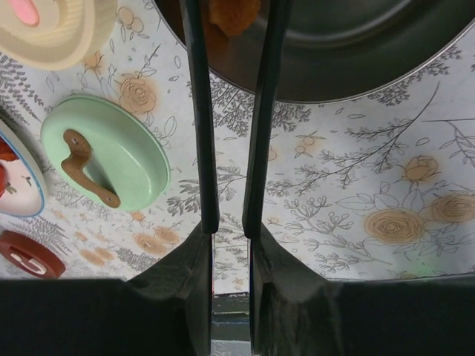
(1) For alignment with the gripper, which side of the frame should the steel bowl seen at [361, 42] be shifted toward?
Solution: Left
(2) Please determine whether the green lid seen at [127, 167] is within 200 millimeters of the gripper's fingertips in straight-line distance. Return a boolean.
Solution: True
(3) Versus the food seen at [234, 16], is the steel bowl seen at [361, 42] further right or further left in the image?
Solution: Right
(4) Is the steel bowl seen at [361, 42] positioned nearer to the camera than the green lid seen at [127, 167], or farther away from it? Answer with closer or farther.
Solution: Closer
(5) Would the gripper's fingertips pass the food seen at [234, 16] on a forward move of 21 millimeters? Return a boolean.
Solution: False
